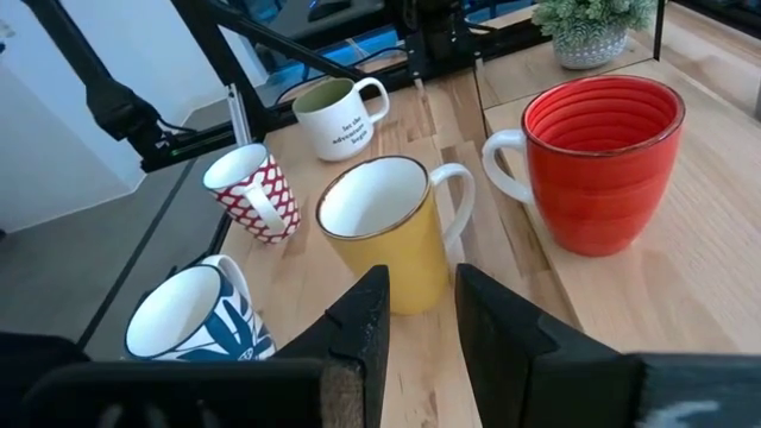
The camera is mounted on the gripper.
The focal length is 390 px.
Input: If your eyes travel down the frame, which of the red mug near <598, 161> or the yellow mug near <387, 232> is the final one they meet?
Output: the yellow mug
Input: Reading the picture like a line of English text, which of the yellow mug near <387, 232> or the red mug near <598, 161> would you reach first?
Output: the yellow mug
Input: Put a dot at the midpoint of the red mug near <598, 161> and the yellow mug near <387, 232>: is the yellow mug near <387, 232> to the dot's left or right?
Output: left
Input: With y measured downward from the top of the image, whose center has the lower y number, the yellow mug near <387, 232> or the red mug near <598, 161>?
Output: the red mug
